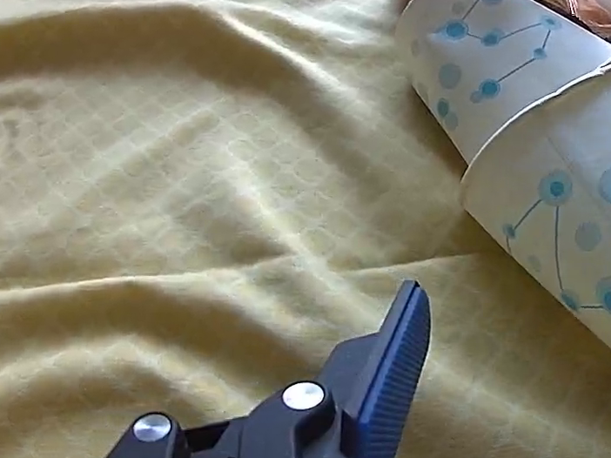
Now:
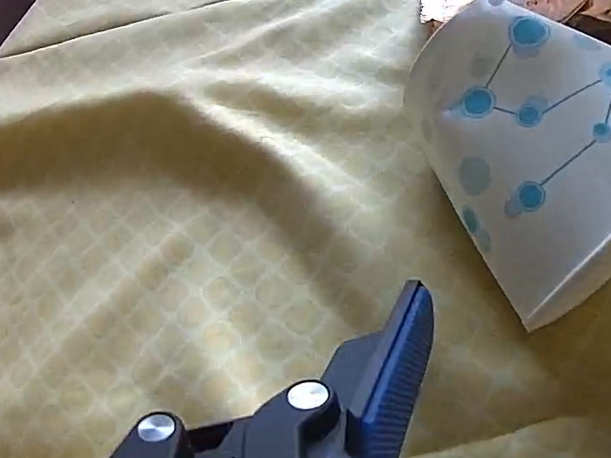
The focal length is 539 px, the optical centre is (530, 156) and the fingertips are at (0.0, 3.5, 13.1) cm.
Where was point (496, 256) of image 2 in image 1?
[460, 128]
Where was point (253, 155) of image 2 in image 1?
[273, 61]
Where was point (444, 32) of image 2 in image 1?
out of view
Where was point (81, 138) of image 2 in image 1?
[114, 35]
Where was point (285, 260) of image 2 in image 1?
[296, 134]
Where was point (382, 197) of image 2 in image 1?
[370, 100]
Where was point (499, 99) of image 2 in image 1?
[470, 29]
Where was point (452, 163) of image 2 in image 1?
[433, 69]
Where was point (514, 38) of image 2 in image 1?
out of view
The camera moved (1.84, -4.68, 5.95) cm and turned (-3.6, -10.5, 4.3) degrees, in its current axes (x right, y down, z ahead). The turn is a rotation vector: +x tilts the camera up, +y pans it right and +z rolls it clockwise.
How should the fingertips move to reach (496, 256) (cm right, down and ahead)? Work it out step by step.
Same point in image 1: (460, 128)
Lens distortion: small
Without the rotation = (460, 128) rotated by (3.6, 10.5, -4.3) degrees = (556, 96)
Parallax in y = 96 - 256 = -160 px
Pixels from centre = 96 - 156 = -60 px
Depth = (focal length * move down - pixels from centre * move ahead) / parallax = (539 * (-4.68) - (-60) * 5.95) / (-160) = (-2522.52 - (-357)) / (-160) = -2165.52 / (-160) = 13.5 cm
Right of the camera = (x - centre x) * depth / focal length = (496 - 530) * 13.5 / 539 = -0.9 cm
Down from the camera = (y - centre y) * depth / focal length = (256 - 156) * 13.5 / 539 = 2.5 cm
Offset = (right, down, depth) - fingertips = (-0.9, 2.5, 13.5) - (0.0, 3.5, 13.1) = (-0.9, -1.0, 0.4) cm
Would the fingertips close on that exact spot? maybe
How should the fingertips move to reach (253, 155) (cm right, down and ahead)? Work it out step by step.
Same point in image 1: (273, 61)
Lens distortion: significant, but it mostly cancels in the depth
Without the rotation = (273, 61) rotated by (3.6, 10.5, -4.3) degrees = (376, 48)
Parallax in x = 376 - 253 = 123 px
Pixels from centre = 376 - 530 = -154 px
Depth = (focal length * move right - pixels from centre * move ahead) / parallax = (539 * 1.84 - (-154) * 5.95) / 123 = (991.76 - (-916.3)) / 123 = 1908.06 / 123 = 15.5 cm
Right of the camera: about -8.8 cm
Down from the camera: about 0.0 cm
Offset = (right, down, depth) - fingertips = (-8.8, 0.0, 15.5) - (0.0, 3.5, 13.1) = (-8.8, -3.5, 2.4) cm
Would the fingertips close on that exact spot? no
